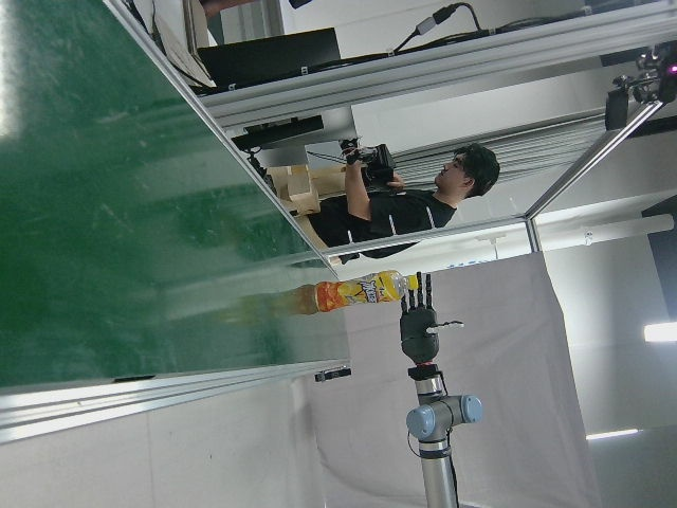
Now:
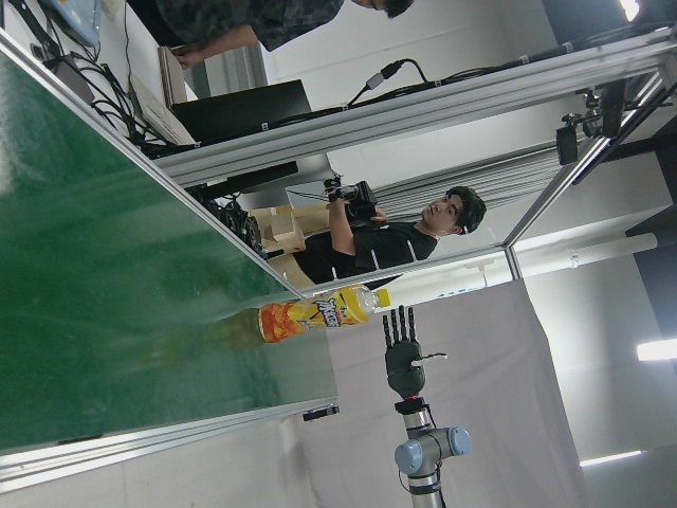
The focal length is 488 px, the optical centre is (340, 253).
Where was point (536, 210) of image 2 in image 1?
[564, 181]
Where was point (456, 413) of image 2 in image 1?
[466, 381]
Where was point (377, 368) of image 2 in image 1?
[389, 333]
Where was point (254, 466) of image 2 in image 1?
[267, 422]
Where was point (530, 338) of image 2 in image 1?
[545, 311]
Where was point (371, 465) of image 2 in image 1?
[378, 428]
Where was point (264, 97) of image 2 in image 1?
[293, 49]
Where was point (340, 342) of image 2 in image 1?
[352, 306]
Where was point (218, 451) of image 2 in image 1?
[234, 406]
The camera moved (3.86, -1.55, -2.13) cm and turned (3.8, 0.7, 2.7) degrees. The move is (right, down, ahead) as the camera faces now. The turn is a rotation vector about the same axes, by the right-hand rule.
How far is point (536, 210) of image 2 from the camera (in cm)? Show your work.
Match in image 1: (564, 181)
Lens distortion: small
With the camera's turn undone = (564, 181) rotated by (-3.8, -0.7, -2.7) degrees = (552, 204)
Disparity in x = 552 - 536 = 16 px
Pixels from centre = 552 - 340 = 212 px
Depth = (focal length * move right - pixels from centre * move ahead) / disparity = (488 * 3.86 - 212 * (-2.13)) / 16 = (1883.68 - (-451.56)) / 16 = 2335.24 / 16 = 146.0 cm
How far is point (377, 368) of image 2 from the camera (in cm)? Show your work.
Match in image 1: (389, 333)
Lens distortion: small
With the camera's turn undone = (389, 333) rotated by (-3.8, -0.7, -2.7) degrees = (388, 364)
Disparity in x = 388 - 377 = 11 px
Pixels from centre = 388 - 340 = 48 px
Depth = (focal length * move right - pixels from centre * move ahead) / disparity = (488 * 3.86 - 48 * (-2.13)) / 11 = (1883.68 - (-102.24)) / 11 = 1985.92 / 11 = 180.5 cm
